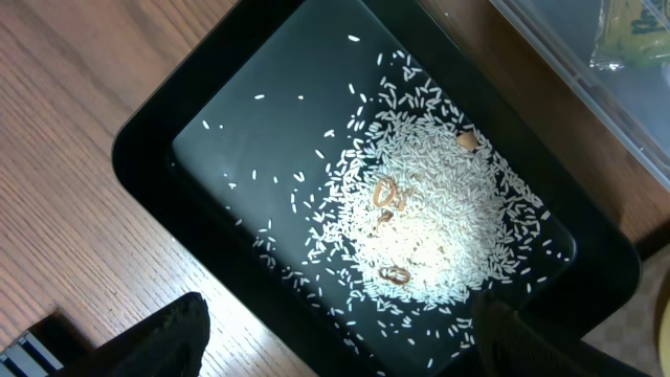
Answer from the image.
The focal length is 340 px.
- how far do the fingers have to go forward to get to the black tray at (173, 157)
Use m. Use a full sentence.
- Depth-wise, along the approach, the black tray at (173, 157) lies in front of the fingers by 0.144 metres.
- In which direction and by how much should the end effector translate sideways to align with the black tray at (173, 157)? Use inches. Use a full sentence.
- To line the gripper up with the black tray at (173, 157), it needs to move 4.4 inches to the left.
